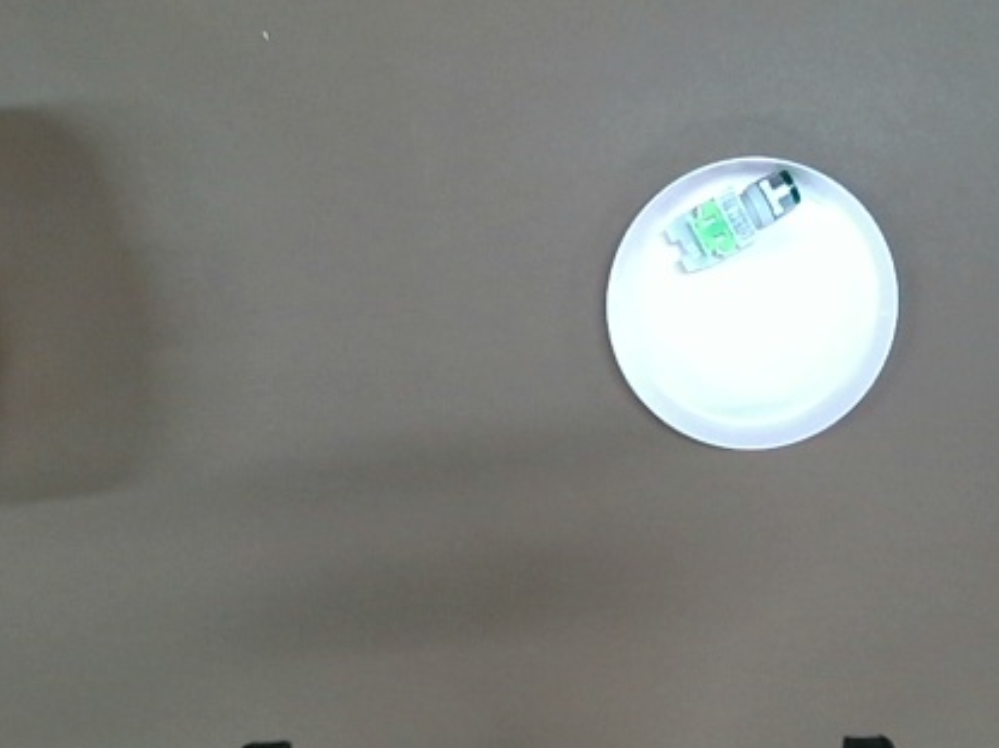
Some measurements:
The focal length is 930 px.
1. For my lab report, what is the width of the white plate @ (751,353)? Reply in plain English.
The width across the white plate @ (751,353) works out to 185 mm.
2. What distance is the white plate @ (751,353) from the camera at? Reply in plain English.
The white plate @ (751,353) sits 607 mm from the camera.
